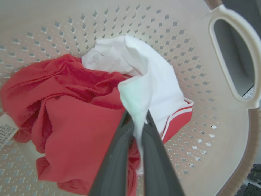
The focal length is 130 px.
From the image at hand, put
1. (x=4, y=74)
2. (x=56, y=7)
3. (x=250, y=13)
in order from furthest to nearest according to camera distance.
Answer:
1. (x=250, y=13)
2. (x=4, y=74)
3. (x=56, y=7)

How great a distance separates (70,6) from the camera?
11.8cm

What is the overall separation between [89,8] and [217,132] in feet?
0.662

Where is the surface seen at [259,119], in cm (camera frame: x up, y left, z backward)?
(-2.3, -13.6, -13.0)

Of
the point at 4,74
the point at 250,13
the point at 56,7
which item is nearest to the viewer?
the point at 56,7

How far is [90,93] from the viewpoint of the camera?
0.523ft

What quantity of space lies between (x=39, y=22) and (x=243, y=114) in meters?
0.221

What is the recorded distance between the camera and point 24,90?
14.7 cm

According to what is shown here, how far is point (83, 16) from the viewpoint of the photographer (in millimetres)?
137

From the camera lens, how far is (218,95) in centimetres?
15.5

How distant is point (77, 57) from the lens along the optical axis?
0.173 m

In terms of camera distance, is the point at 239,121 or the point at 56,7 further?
the point at 239,121

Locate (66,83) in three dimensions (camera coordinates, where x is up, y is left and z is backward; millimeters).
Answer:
(17, 75, -157)

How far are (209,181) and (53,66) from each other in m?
0.218

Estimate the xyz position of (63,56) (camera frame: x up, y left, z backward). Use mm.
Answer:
(49, 80, -162)

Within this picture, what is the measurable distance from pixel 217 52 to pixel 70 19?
152mm

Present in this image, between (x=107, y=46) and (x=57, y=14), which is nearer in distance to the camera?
(x=57, y=14)

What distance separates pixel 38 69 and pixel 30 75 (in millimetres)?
11

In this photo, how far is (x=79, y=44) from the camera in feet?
0.539

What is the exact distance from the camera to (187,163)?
0.170m

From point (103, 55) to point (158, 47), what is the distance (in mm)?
73

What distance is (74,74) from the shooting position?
0.162 m

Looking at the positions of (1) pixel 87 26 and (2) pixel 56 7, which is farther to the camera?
(1) pixel 87 26
